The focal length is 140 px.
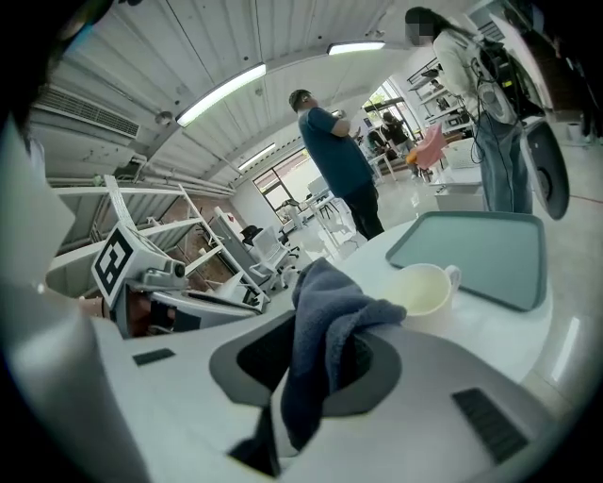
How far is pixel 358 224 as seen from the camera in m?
1.30

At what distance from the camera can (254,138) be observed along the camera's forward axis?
2.89 m

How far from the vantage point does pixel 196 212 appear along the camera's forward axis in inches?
58.23

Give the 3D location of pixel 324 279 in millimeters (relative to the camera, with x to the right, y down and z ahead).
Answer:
(14, 29, 104)

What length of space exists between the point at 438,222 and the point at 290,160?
14.410ft

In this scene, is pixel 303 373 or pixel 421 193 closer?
pixel 303 373

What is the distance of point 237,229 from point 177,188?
4.150ft

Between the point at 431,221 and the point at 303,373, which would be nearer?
the point at 303,373

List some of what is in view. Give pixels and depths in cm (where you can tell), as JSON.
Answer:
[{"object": "mug", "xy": [424, 289]}, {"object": "cloth", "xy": [325, 330], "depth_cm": 7.8}]

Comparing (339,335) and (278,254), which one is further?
(278,254)

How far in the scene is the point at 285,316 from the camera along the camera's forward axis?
0.304 ft

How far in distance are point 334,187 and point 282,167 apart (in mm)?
3528

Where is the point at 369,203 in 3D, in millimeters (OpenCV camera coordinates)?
(508, -296, 1064)

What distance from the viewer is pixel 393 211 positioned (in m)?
2.03

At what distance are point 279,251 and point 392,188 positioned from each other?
109.36 inches

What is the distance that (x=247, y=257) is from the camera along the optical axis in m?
2.38

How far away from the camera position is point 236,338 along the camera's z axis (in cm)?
5.8

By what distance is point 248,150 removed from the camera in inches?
117.55
